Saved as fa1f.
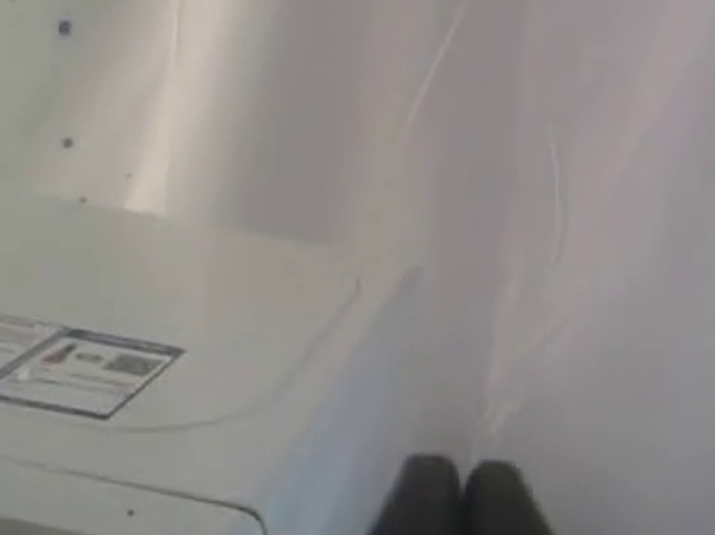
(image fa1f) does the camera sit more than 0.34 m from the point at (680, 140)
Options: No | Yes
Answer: Yes
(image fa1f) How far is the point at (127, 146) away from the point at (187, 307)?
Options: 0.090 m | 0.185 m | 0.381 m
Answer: 0.381 m
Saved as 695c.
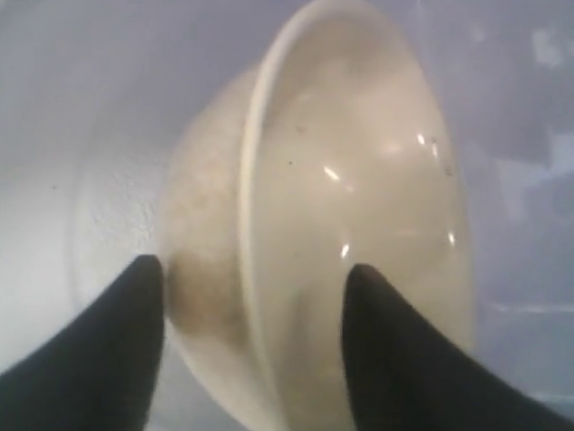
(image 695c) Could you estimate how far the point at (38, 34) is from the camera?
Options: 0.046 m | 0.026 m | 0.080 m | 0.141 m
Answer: 0.141 m
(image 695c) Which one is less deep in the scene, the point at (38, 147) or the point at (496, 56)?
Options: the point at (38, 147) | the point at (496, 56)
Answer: the point at (38, 147)
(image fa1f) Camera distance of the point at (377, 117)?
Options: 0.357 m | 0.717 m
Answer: 0.717 m
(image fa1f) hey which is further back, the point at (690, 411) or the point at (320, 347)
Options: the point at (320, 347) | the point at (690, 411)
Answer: the point at (690, 411)
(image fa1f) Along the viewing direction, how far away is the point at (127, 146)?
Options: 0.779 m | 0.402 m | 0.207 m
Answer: 0.779 m
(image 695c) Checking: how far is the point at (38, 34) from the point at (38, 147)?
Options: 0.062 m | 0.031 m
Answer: 0.031 m
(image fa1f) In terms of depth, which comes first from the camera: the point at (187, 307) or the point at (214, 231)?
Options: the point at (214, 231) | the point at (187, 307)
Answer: the point at (187, 307)
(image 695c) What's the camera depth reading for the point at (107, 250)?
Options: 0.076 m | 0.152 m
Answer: 0.152 m
